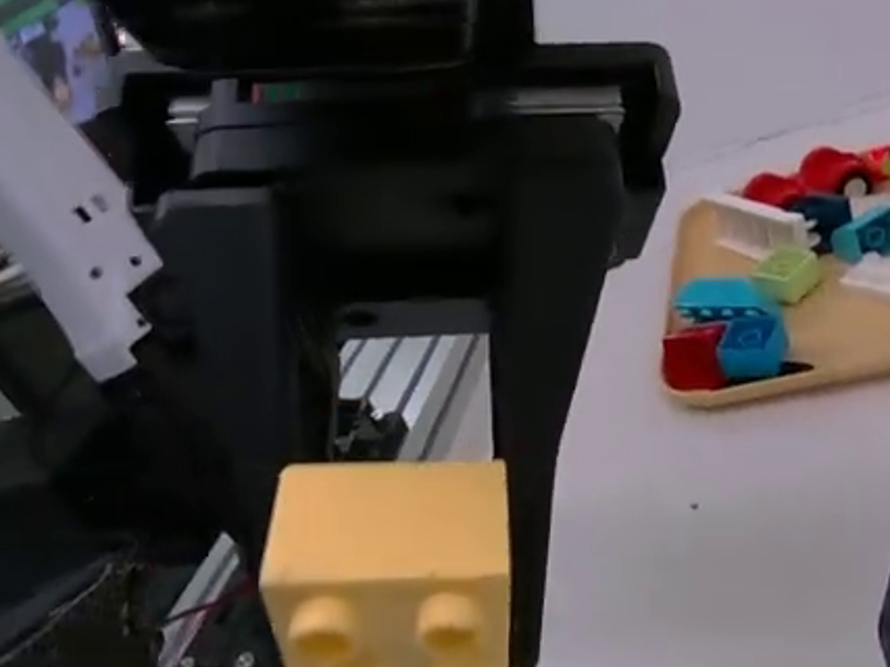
Would the yellow block located at <386, 559> remain out ahead of the end effector after it moves 20 millimeters forward?
[A] No
[B] Yes
=> [A] No
Do we move right or left to line up with the yellow block located at <386, 559>?
[A] left
[B] right
=> [A] left
